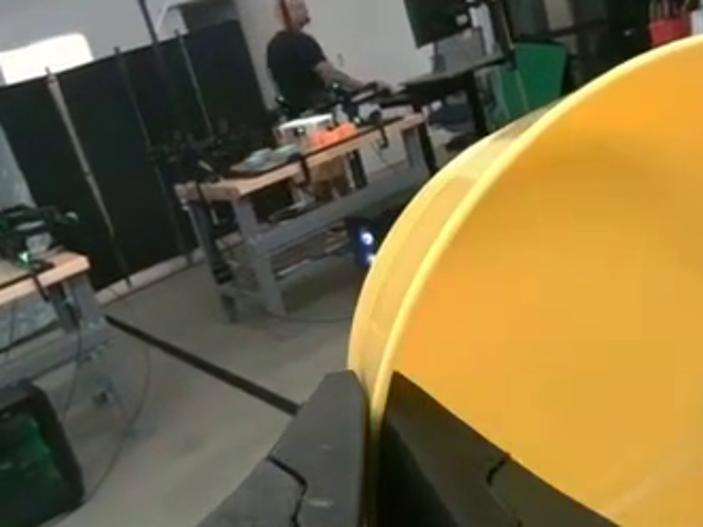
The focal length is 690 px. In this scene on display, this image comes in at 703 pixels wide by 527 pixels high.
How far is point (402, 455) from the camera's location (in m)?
0.080

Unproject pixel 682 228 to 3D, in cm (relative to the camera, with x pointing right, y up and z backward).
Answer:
(7.0, 0.7, -15.1)

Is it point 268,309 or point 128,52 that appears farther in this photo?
point 128,52

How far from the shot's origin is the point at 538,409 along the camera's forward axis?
157 mm

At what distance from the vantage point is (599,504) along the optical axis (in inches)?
6.30

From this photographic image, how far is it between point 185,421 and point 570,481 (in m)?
3.002

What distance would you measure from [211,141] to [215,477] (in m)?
1.903

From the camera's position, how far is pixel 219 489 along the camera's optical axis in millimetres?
2431

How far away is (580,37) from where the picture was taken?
510.1 centimetres

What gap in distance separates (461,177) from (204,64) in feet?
16.589

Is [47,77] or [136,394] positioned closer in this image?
[136,394]

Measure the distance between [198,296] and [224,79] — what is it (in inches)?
61.50

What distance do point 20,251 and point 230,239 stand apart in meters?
1.243

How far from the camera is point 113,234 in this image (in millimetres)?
5137

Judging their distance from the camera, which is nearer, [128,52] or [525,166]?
[525,166]

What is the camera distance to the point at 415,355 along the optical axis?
0.468 ft

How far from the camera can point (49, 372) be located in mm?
2902

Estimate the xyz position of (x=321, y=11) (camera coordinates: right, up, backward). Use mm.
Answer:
(-222, 1790, -4955)

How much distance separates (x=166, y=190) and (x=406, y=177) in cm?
217.2

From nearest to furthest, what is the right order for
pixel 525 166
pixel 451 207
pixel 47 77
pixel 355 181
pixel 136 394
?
pixel 451 207 → pixel 525 166 → pixel 136 394 → pixel 355 181 → pixel 47 77

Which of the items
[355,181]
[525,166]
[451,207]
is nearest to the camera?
[451,207]

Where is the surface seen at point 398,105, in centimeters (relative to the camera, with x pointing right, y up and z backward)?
(26.3, 92.0, -407.5)

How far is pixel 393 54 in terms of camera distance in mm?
5158
